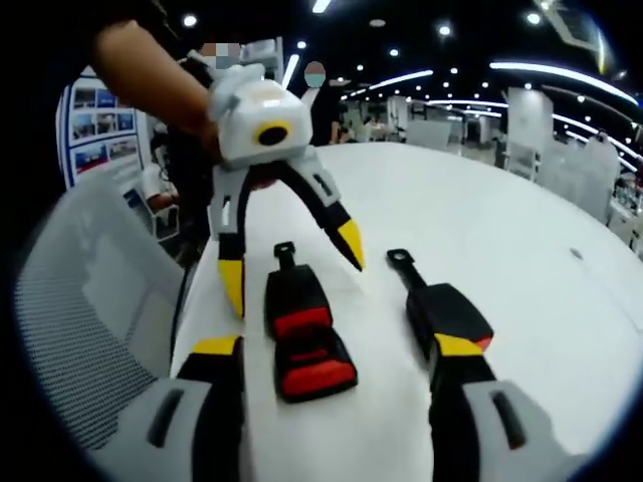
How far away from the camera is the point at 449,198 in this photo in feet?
1.33

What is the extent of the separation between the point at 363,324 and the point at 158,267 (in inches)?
9.52

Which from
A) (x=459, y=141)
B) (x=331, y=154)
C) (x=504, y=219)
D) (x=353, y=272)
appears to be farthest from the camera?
(x=459, y=141)

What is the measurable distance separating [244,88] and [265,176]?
87mm

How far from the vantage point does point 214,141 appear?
17.0 cm

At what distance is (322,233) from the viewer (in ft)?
1.01

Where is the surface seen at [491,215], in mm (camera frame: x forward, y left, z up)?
(329, -326, 61)

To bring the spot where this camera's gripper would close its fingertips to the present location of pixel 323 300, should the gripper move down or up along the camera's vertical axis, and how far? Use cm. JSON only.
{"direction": "up", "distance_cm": 2.0}

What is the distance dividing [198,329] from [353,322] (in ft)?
0.49

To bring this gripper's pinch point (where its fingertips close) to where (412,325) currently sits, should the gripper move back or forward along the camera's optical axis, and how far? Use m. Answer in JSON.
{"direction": "forward", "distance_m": 0.034}

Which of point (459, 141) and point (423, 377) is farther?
point (459, 141)

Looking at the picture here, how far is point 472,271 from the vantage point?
0.21m

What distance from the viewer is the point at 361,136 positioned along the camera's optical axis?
5.09 metres

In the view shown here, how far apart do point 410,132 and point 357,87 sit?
4914mm

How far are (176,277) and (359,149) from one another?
117.7cm

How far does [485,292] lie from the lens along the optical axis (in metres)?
0.18

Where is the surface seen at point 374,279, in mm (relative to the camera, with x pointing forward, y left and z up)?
(216, -47, -35)

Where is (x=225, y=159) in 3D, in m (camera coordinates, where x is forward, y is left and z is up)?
(0.141, 0.080, 0.068)

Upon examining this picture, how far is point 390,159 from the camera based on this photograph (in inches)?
32.37

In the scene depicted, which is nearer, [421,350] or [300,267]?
[421,350]

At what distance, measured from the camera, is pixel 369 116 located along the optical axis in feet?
17.09

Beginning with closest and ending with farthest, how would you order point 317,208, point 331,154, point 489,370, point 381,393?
1. point 489,370
2. point 381,393
3. point 317,208
4. point 331,154

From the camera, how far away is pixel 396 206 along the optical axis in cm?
38.0

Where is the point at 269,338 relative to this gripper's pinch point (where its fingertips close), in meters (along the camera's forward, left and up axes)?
(0.036, 0.054, -0.017)

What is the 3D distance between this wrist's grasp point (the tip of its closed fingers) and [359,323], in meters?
0.05

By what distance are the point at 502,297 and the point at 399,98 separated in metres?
6.36

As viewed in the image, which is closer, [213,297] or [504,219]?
[213,297]
